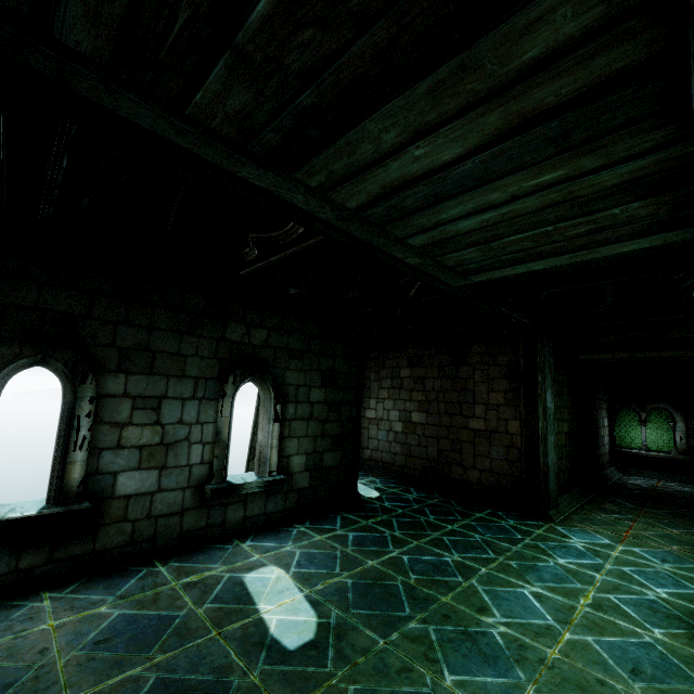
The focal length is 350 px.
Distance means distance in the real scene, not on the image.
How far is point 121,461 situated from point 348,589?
367 cm

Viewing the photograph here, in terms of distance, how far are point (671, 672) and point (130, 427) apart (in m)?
6.94

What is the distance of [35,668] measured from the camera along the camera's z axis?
3096mm

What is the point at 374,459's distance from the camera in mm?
11945

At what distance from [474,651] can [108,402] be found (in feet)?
17.9

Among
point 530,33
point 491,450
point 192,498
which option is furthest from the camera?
point 491,450

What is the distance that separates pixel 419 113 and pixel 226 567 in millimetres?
5897

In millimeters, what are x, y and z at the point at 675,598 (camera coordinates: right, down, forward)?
(4557, 3487, 4820)

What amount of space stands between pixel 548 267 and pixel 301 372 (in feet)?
15.9

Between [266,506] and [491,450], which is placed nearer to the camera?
[266,506]

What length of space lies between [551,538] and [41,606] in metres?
8.02

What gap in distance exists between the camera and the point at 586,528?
743cm

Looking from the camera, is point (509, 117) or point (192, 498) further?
point (192, 498)

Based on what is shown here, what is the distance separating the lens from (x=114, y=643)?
11.3 feet

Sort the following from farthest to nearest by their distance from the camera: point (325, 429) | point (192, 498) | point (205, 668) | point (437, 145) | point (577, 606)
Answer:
point (325, 429)
point (192, 498)
point (577, 606)
point (205, 668)
point (437, 145)

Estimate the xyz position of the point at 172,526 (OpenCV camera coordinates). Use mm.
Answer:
(-2739, 2824, 5461)

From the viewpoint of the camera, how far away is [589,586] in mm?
5027

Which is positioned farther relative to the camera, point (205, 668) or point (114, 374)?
point (114, 374)

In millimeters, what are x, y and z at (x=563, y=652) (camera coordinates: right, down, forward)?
(2270, 3203, 3641)

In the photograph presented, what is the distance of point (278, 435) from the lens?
6906 millimetres

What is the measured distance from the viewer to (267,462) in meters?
6.63

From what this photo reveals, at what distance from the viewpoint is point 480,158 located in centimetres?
262

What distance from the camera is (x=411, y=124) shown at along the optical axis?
2.33 m
